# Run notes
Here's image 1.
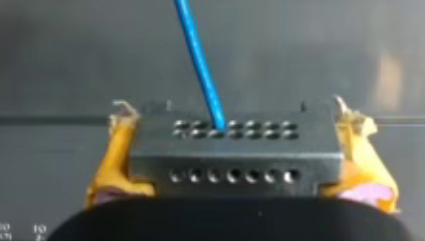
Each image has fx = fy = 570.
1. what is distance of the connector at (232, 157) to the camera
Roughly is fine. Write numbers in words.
eleven centimetres
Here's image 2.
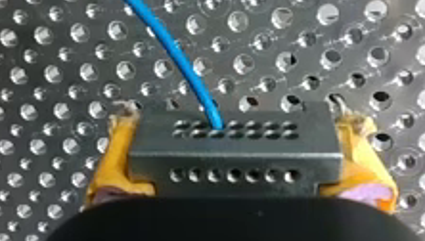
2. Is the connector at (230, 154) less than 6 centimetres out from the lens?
nope
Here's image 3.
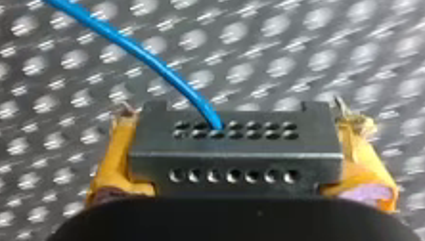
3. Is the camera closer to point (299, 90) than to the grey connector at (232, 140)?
nope
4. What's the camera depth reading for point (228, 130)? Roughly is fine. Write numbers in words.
twelve centimetres
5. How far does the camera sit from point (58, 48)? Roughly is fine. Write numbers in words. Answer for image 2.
twenty-nine centimetres
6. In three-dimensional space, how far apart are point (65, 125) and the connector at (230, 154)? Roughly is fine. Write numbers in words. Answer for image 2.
twenty-one centimetres
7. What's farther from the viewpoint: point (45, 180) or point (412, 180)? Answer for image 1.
point (45, 180)
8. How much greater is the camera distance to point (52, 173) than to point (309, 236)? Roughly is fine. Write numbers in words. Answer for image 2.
twenty-four centimetres
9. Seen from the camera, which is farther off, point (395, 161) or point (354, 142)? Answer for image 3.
point (395, 161)
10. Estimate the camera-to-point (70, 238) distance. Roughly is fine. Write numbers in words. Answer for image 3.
eight centimetres
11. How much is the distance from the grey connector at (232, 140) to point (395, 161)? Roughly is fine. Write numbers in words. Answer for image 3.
nineteen centimetres
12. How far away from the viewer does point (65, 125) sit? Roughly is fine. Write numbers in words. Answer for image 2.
thirty centimetres
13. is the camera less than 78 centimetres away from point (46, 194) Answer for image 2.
yep
